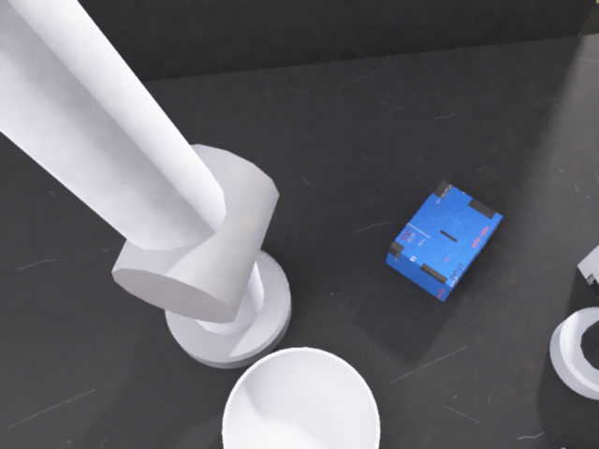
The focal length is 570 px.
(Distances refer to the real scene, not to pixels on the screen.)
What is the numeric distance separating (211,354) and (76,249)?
21.8cm

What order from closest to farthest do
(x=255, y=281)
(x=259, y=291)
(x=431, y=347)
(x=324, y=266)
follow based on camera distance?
(x=255, y=281), (x=259, y=291), (x=431, y=347), (x=324, y=266)

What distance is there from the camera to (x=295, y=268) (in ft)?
2.091

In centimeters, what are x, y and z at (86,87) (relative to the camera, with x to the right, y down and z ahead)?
(-10.7, -6.9, 28.8)

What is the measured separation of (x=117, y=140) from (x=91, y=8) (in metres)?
0.509

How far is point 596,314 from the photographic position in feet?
1.861

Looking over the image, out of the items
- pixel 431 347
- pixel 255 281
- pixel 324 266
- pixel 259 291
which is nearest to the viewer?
pixel 255 281

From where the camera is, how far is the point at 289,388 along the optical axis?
57.3cm

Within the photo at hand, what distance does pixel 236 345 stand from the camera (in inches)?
22.25

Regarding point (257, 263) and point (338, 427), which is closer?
point (338, 427)

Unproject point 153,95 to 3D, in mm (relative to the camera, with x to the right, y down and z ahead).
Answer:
(-192, -170, 754)

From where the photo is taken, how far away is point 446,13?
80.9 centimetres

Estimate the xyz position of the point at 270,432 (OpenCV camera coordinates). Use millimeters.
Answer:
(-28, 203, 557)

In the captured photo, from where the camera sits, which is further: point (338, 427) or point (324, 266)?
point (324, 266)

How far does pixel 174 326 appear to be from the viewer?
57.6 cm

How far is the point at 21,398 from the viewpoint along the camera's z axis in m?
0.584

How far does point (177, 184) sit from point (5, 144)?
1.562ft

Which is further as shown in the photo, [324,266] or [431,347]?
[324,266]

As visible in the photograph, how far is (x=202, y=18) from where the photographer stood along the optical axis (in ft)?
2.525

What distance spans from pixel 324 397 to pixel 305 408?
22 mm

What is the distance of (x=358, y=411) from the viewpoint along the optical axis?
0.549m

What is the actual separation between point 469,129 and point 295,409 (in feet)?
1.311

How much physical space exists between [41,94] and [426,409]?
0.455m
